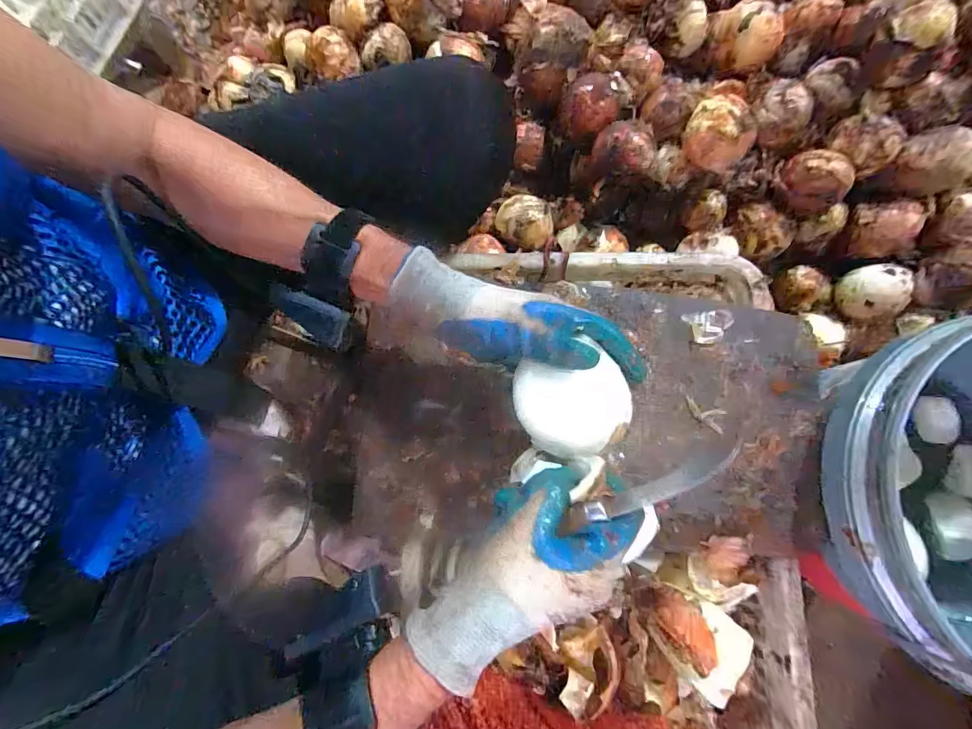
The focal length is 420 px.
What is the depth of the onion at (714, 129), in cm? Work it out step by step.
Endpoints: (718, 93), (718, 175)
True size ≈ 11.0 cm
Size in the image = 175 - 93 = 82 px
Depth = focal length × true size / size in the image = 420 × 11.0 / 82 = 56.3 cm
